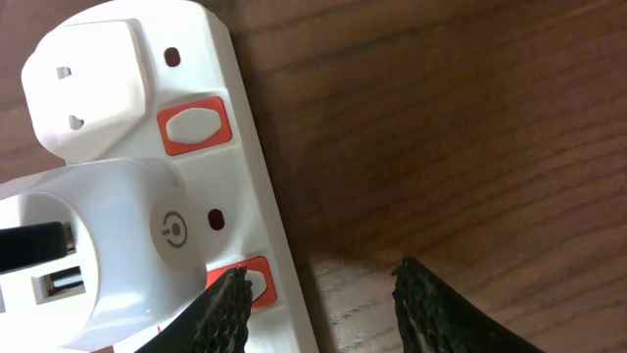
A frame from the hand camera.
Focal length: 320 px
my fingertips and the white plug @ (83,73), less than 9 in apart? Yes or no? yes
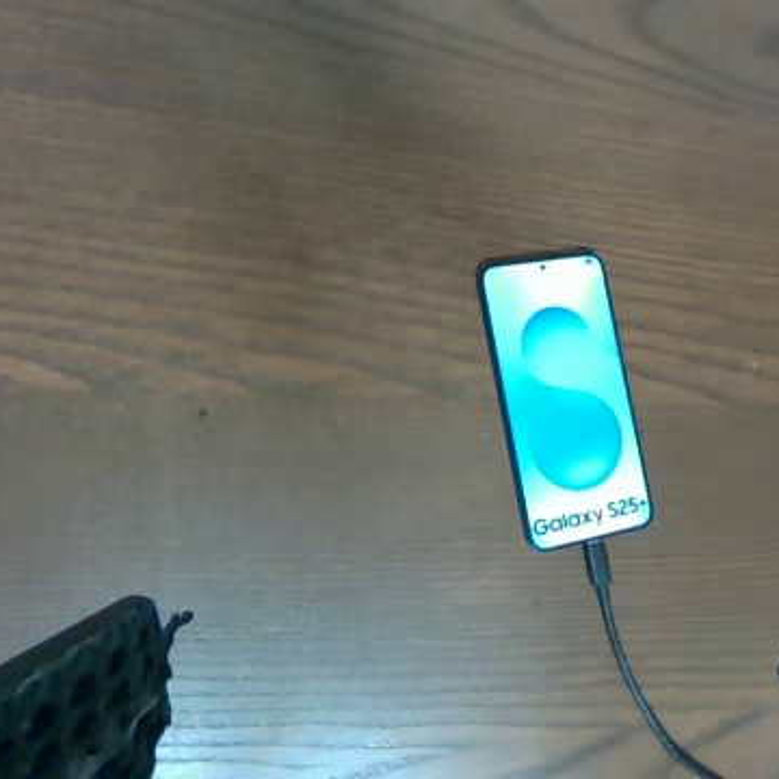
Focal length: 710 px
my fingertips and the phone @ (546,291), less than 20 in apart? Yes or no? yes
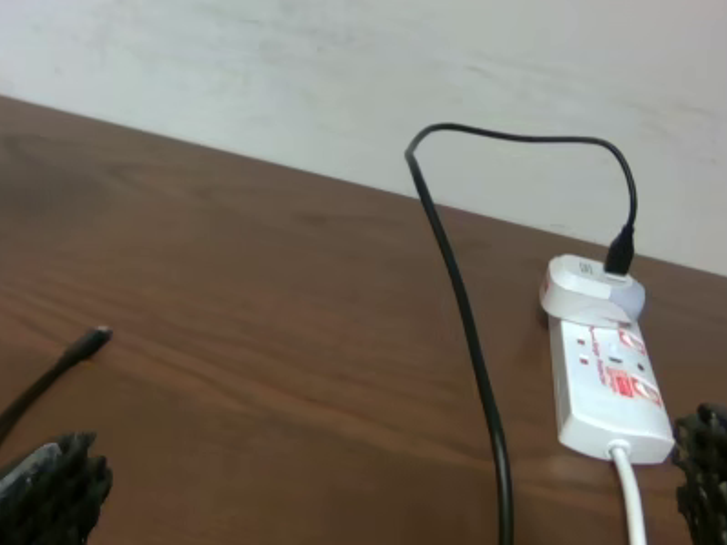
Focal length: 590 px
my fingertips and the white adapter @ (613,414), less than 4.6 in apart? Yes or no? no
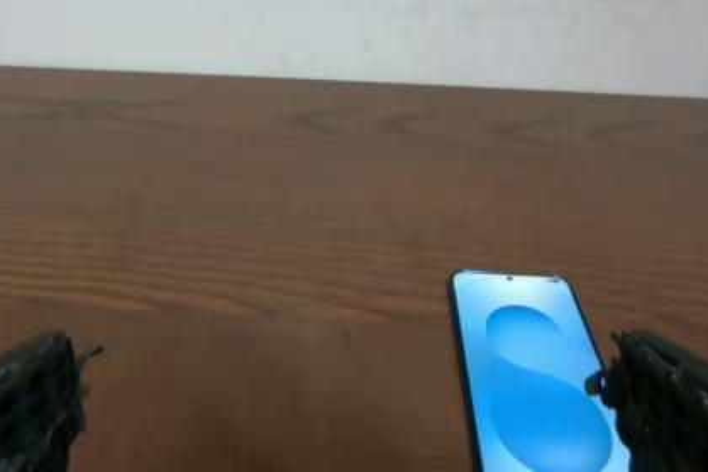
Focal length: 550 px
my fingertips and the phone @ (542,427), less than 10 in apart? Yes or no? yes
